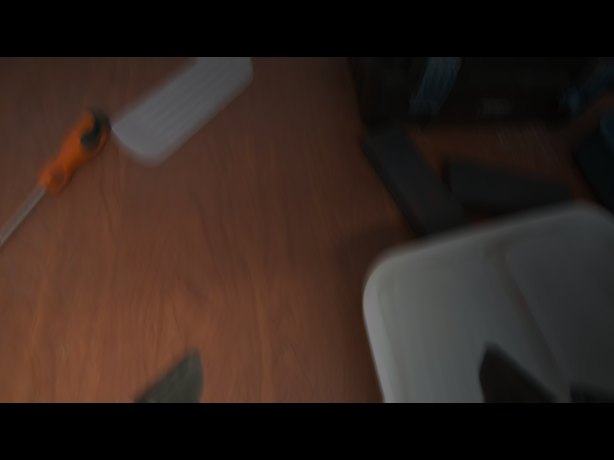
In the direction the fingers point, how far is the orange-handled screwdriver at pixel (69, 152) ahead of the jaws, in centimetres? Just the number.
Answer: 26.8
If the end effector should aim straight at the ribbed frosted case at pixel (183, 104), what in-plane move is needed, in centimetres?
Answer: left by 23.4 and up by 1.6
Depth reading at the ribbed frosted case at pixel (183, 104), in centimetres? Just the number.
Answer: 41.2
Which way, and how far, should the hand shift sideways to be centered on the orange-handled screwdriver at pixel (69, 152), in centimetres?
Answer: left by 33.3
